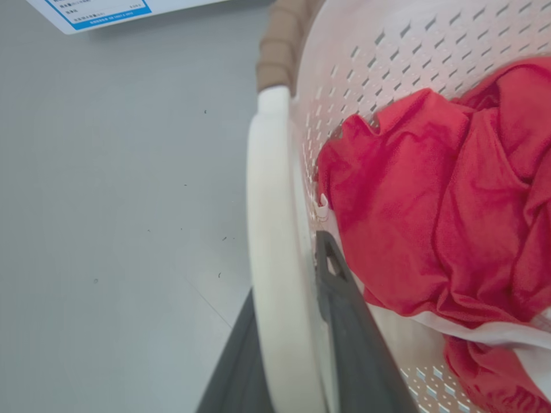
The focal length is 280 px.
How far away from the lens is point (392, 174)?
156mm

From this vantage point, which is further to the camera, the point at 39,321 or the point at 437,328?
the point at 39,321

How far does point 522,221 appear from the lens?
0.133 meters

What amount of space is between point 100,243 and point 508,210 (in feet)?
0.864

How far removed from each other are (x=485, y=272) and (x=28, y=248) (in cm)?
30.2

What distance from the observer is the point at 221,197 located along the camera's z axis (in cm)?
21.6

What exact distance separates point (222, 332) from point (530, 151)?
0.733ft

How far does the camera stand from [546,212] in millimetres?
123

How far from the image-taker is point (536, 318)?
4.68 inches

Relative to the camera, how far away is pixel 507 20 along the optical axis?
127 millimetres

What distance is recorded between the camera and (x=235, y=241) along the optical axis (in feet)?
0.694

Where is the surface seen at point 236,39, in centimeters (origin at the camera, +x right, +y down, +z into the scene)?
(-3.0, -12.8, 22.5)

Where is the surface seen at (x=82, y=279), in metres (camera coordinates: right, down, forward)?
(-0.138, 0.052, 0.212)

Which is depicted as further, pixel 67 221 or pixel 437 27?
pixel 67 221

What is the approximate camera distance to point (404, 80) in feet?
0.497

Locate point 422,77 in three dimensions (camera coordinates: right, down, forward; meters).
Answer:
(0.083, -0.074, 0.153)

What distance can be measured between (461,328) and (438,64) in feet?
0.468

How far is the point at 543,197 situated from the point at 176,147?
231 mm

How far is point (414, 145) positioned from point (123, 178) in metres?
0.201

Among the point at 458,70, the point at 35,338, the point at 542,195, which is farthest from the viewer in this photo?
the point at 35,338

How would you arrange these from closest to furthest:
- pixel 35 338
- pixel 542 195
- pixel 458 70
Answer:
pixel 542 195 < pixel 458 70 < pixel 35 338

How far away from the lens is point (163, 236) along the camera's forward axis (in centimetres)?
21.4

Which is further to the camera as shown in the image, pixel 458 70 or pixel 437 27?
pixel 458 70
